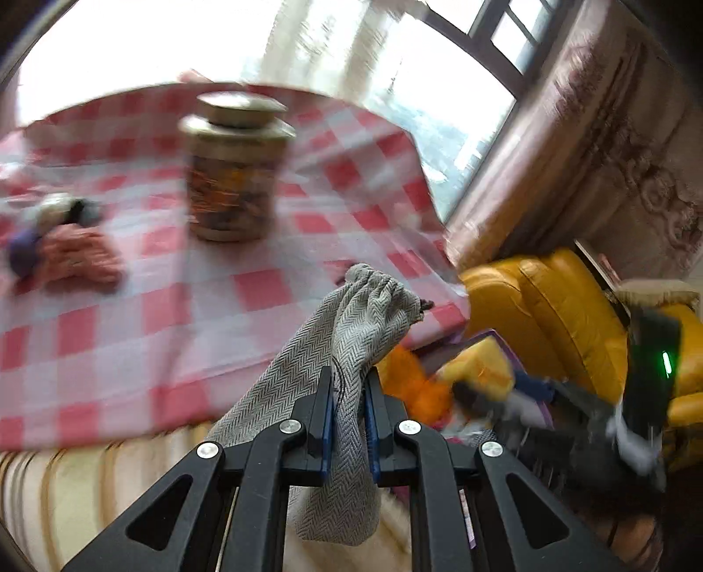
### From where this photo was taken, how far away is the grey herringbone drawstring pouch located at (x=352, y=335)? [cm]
11.6 cm

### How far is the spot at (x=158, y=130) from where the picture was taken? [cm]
37.7 cm

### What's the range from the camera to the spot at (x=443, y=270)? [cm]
41.5 cm

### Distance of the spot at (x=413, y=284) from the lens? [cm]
37.1 cm

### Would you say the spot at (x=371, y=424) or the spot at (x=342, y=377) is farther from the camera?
the spot at (x=342, y=377)

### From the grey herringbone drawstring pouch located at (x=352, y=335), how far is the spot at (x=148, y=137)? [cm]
60.6 cm

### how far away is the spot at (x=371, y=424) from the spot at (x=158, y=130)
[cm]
64.1 cm

